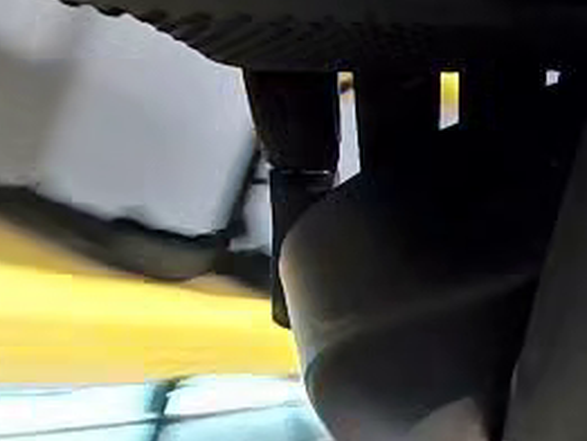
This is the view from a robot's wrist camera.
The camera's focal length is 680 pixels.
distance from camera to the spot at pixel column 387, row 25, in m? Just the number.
0.068

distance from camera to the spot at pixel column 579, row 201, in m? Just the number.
0.071

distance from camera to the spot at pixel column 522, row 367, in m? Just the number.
0.087

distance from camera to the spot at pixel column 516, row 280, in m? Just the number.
0.087

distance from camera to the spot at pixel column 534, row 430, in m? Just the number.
0.085

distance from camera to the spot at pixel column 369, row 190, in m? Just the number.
0.108

